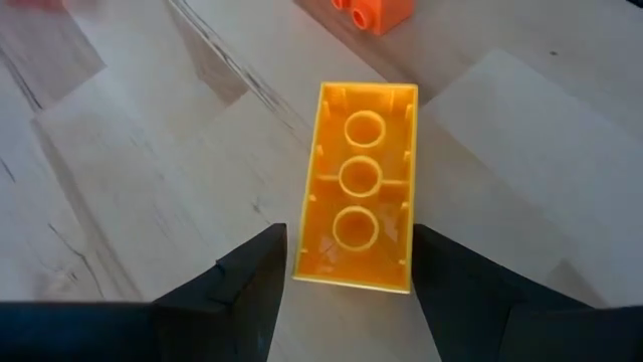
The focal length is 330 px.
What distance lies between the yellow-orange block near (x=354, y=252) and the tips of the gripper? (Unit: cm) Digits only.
1.8

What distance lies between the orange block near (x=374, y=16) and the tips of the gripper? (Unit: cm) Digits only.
9.3

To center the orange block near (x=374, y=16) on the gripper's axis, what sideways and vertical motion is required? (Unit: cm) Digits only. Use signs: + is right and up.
(1.1, 7.5)

